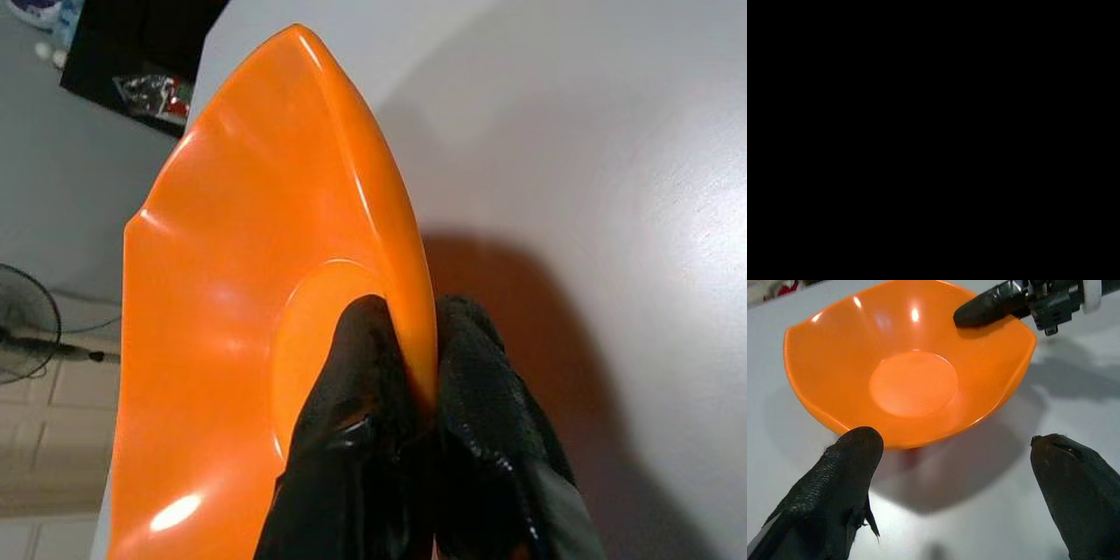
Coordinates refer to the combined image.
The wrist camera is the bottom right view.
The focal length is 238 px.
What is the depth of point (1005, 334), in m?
0.203
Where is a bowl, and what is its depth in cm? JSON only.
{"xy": [911, 367], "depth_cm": 25.3}
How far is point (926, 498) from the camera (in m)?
0.179
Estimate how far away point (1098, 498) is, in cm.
6.4
